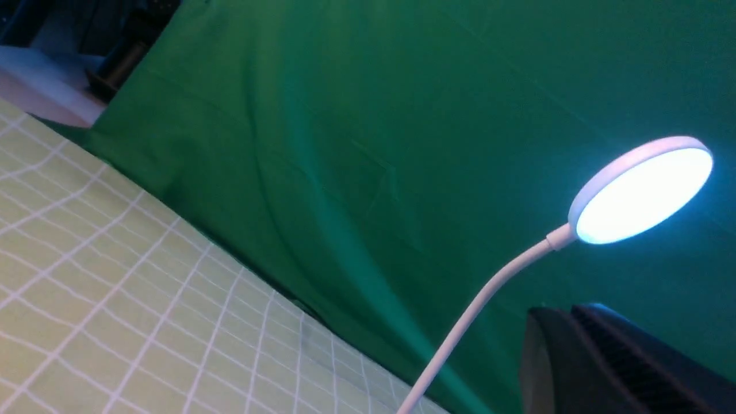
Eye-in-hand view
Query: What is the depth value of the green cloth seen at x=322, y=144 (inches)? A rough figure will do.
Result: 25 in, roughly.
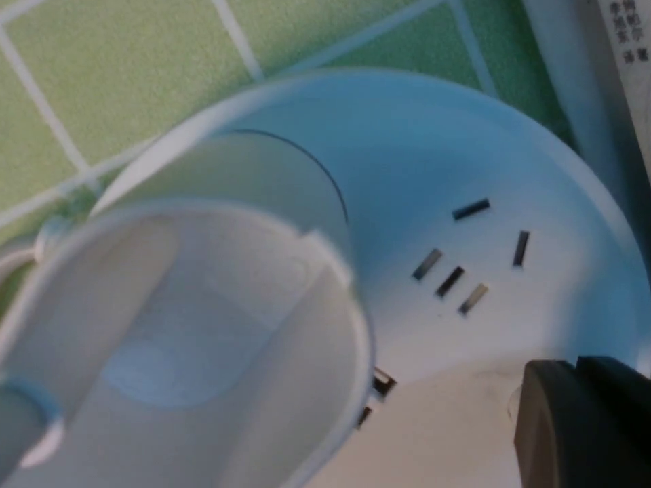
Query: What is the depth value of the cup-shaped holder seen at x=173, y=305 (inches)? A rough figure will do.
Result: 5 in, roughly.
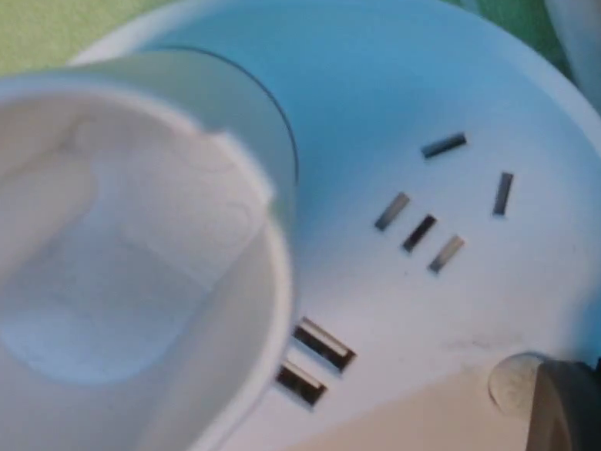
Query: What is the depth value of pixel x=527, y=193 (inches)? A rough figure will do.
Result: 5 in, roughly.
